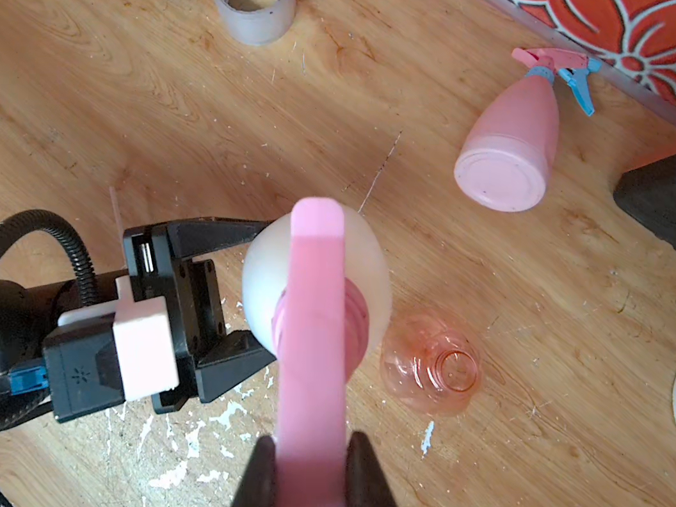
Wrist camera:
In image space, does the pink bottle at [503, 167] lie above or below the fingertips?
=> above
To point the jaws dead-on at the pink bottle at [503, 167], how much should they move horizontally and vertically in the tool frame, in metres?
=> 0.170 metres right and 0.052 metres down
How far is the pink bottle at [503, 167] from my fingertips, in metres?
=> 0.354 metres
